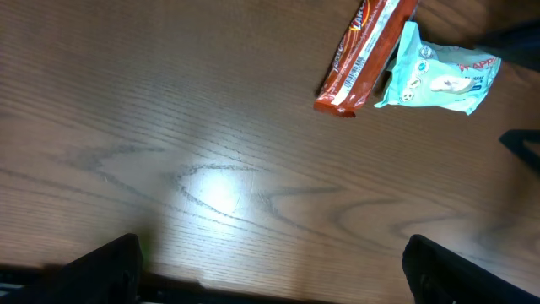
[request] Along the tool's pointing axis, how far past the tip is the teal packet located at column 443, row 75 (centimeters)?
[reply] About 19.5 centimeters.
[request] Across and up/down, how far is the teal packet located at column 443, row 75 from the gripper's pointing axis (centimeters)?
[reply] Right: 16.4 centimeters, up: 2.4 centimeters.
